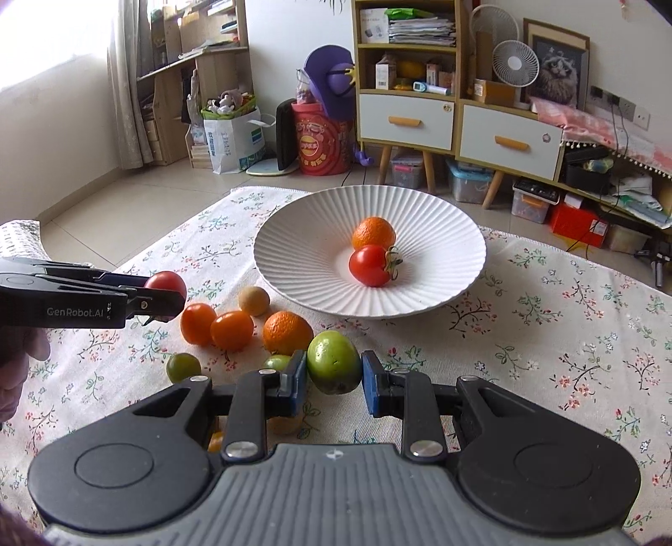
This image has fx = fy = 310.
Input: Verify: width of the red tomato > 9.7 cm? Return a boolean.
Output: False
Input: whats closer to the camera the white ribbed plate or the red tomato
Output: red tomato
Input: Is the tan round fruit located at (253, 300) nearer the camera than the green fruit located at (334, 366), or is it the reverse?
Output: green fruit
